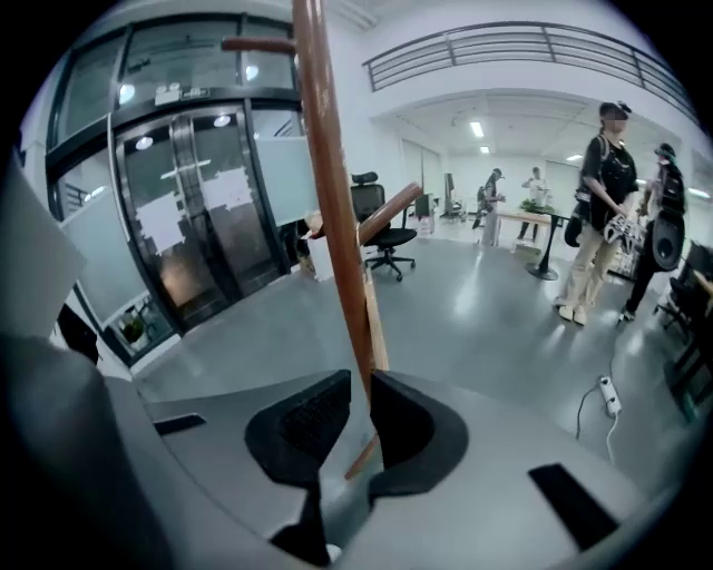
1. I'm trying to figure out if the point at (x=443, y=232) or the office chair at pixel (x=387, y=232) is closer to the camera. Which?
Pretty sure it's the office chair at pixel (x=387, y=232).
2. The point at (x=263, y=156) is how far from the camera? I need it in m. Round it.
Depth: 1.72 meters.
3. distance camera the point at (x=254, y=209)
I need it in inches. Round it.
Looks like 74 inches.
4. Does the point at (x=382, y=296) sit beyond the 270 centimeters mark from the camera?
No.
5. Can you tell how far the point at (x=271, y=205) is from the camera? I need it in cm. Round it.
204 centimeters from the camera.
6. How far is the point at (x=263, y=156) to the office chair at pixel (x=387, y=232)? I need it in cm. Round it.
Close to 196 centimeters.
